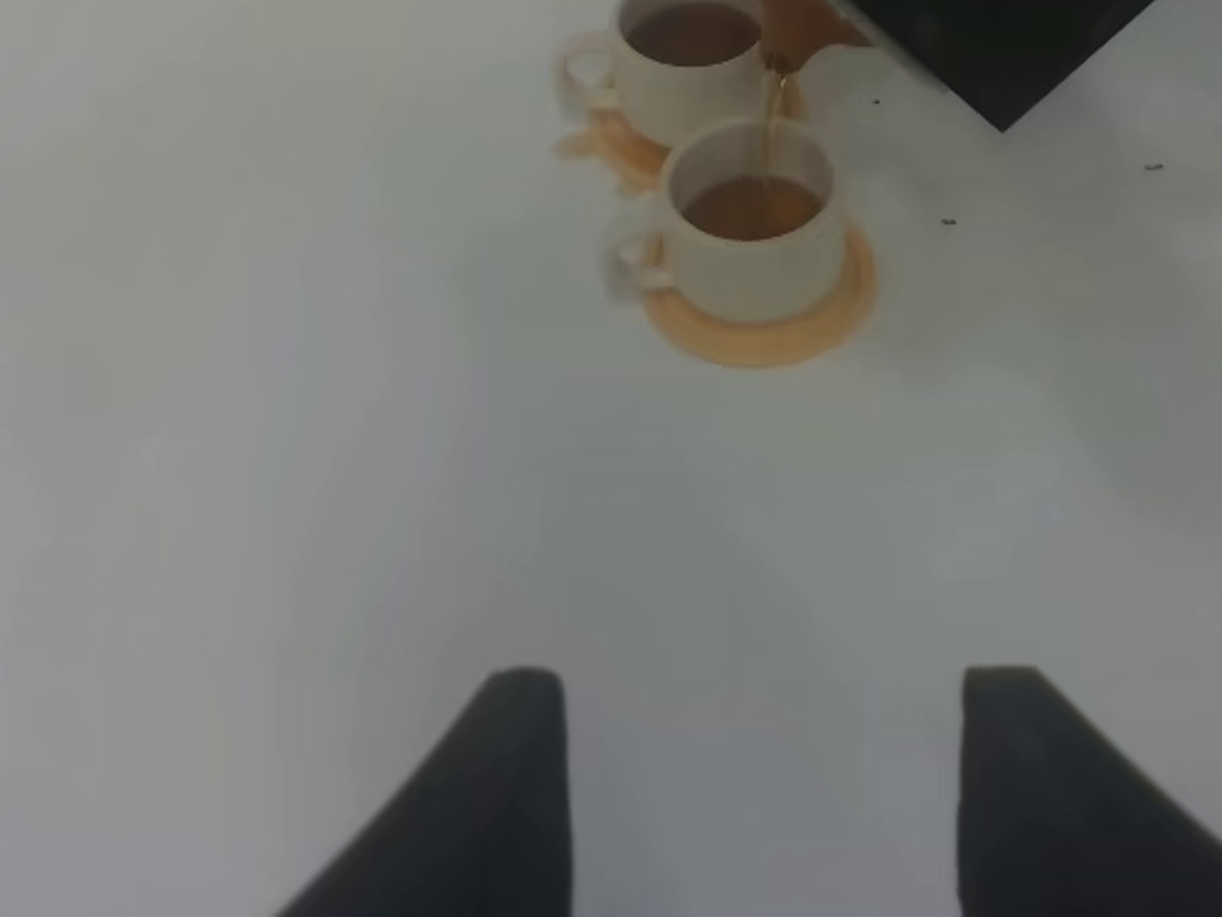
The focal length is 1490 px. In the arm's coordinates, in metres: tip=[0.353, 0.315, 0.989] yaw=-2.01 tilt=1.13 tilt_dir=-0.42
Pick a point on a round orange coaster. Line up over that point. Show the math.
Round orange coaster: at (772, 324)
Going straight down, the gripper lands: below the picture
Error right in the picture: about 0.000 m
Error up in the picture: about 0.186 m
Picture right, in the arm's axes = (cos(yaw), sin(yaw)) = (cos(-2.01), sin(-2.01)) = (-0.425, -0.905)
Picture up, in the arm's axes = (-sin(yaw), cos(yaw)) = (0.905, -0.425)
Move = error right * picture right + error up * picture up = 0.000 * (-0.425, -0.905) + 0.186 * (0.905, -0.425) = (0.168, -0.079) m
Goal = tip + move = (0.353, 0.315) + (0.168, -0.079) = (0.521, 0.236) m
Distance to move = sqrt(0.168^2 + (-0.079)^2) = 0.186 m
Lined up to begin with (within 0.02 m)? 0.186 >= 0.02, so no
